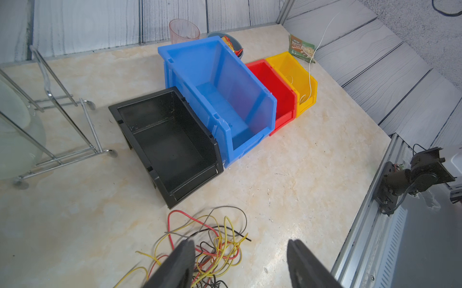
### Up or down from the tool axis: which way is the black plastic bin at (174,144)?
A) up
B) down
B) down

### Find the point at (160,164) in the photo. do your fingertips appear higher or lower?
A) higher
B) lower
B) lower

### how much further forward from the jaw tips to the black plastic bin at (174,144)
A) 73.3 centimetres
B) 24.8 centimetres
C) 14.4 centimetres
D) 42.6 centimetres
B) 24.8 centimetres

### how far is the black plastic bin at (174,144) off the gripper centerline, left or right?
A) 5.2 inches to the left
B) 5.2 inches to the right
A) 5.2 inches to the left

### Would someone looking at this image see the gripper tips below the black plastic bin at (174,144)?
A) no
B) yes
B) yes

